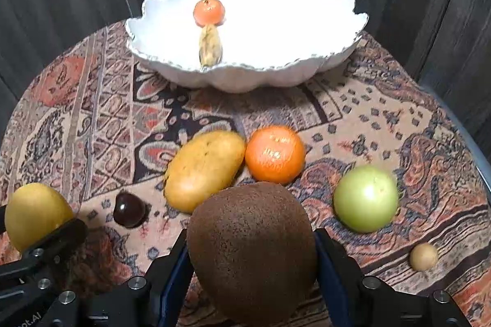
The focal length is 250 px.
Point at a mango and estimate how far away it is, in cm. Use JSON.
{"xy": [203, 169], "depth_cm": 17.3}
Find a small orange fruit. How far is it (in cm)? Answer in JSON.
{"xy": [208, 11], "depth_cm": 30.2}
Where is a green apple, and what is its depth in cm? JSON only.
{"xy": [366, 199], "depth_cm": 15.1}
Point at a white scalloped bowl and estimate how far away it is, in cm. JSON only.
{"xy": [151, 21], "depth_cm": 27.5}
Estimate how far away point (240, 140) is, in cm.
19.8
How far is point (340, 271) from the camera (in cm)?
8.0
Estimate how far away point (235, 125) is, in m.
0.23
